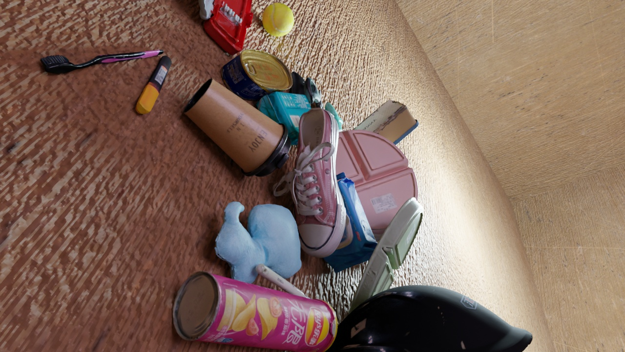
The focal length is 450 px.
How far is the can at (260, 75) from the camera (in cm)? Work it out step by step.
Edges: (221, 75), (291, 75)
Physical size parallel to the image plane ≈ 12.0 cm
Size in pixels = 291 - 221 = 70 px
Distance from the camera = focal length * physical size / size in pixels = 450 * 12.0 / 70 = 77.1 cm
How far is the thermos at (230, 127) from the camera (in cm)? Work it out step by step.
Edges: (201, 86), (282, 166)
Physical size parallel to the image plane ≈ 15.9 cm
Size in pixels = sqrt((282 - 201)^2 + (166 - 86)^2) = 114 px
Distance from the camera = focal length * physical size / size in pixels = 450 * 15.9 / 114 = 62.8 cm
